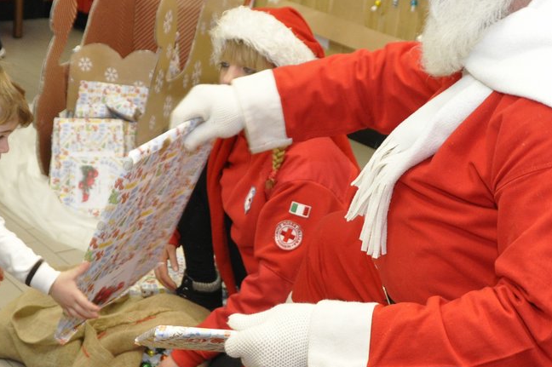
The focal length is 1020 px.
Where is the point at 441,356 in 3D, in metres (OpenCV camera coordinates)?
(0.25, 0.26, 1.55)

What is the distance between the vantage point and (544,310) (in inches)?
59.0

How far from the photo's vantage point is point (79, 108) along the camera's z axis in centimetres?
406

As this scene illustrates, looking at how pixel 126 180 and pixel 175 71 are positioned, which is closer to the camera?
pixel 126 180

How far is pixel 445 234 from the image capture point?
1.74 metres

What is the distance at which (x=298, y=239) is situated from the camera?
93.6 inches

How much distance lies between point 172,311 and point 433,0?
137 cm

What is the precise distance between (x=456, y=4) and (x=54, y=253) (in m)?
2.26

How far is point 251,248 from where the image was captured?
8.61 feet

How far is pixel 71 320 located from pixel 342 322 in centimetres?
82

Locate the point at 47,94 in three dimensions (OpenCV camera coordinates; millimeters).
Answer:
(-927, -359, 4103)

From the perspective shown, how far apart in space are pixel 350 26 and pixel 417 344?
3.75 metres

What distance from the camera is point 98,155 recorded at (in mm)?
4001

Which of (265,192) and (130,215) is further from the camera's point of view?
(265,192)

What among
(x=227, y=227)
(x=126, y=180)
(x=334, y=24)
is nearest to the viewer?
(x=126, y=180)

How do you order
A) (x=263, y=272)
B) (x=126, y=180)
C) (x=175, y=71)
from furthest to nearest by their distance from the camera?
(x=175, y=71) → (x=263, y=272) → (x=126, y=180)

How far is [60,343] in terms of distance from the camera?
103 inches

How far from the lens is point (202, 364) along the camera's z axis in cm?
262

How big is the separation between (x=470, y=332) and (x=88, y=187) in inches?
104

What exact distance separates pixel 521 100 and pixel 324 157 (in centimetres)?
90

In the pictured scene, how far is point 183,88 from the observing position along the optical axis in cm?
384

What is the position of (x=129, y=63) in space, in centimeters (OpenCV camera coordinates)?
(-60, -49, 413)

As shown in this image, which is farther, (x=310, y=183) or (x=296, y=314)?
(x=310, y=183)
